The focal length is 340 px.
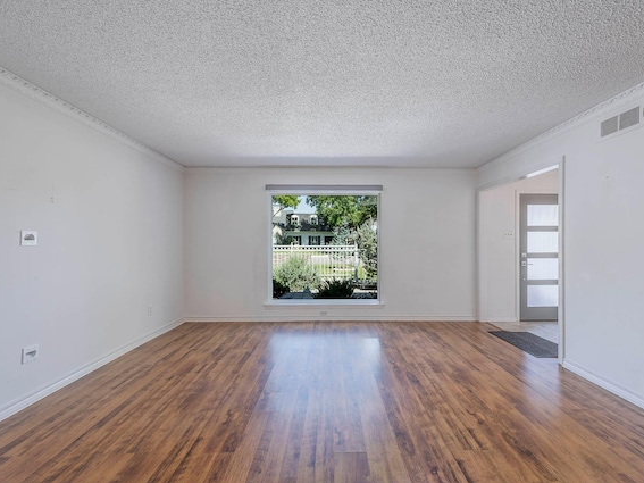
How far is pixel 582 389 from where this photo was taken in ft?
9.30

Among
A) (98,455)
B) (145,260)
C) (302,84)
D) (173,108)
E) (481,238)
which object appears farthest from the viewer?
(481,238)

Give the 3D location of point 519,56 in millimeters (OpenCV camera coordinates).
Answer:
(1254, -1173, 2120)

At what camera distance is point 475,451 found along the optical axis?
6.51ft

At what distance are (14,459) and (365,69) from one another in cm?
317

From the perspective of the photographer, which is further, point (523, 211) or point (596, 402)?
point (523, 211)

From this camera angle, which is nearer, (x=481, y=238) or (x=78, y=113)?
(x=78, y=113)

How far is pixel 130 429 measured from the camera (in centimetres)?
233

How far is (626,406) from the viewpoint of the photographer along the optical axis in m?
2.51

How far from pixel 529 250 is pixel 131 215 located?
225 inches

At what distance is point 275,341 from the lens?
437 centimetres

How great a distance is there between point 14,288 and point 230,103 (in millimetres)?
2135

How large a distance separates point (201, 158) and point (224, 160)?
308mm

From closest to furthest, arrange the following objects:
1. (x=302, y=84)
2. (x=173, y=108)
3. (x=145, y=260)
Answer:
(x=302, y=84) → (x=173, y=108) → (x=145, y=260)

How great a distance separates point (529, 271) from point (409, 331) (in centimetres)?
226

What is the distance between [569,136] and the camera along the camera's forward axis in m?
3.30

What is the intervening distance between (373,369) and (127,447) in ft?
6.85

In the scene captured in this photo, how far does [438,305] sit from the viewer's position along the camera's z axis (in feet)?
17.8

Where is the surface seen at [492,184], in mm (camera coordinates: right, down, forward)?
(2496, -831, 4909)

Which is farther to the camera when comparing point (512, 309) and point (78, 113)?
point (512, 309)

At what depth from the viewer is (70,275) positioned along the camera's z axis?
3146 millimetres

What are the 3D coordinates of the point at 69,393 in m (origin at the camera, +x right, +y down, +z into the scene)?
(-2.08, 1.26, 2.90)

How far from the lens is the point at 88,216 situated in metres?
3.38
